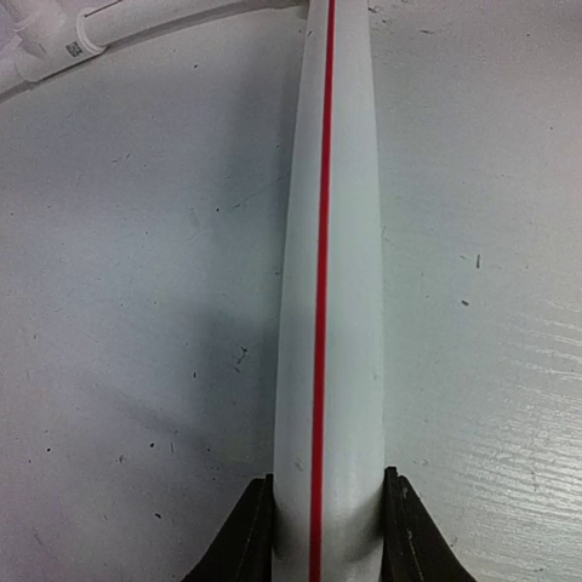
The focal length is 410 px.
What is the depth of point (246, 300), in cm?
12.3
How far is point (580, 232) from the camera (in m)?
0.11
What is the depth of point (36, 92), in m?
0.21
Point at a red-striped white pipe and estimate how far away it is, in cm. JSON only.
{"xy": [327, 463], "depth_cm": 8.4}
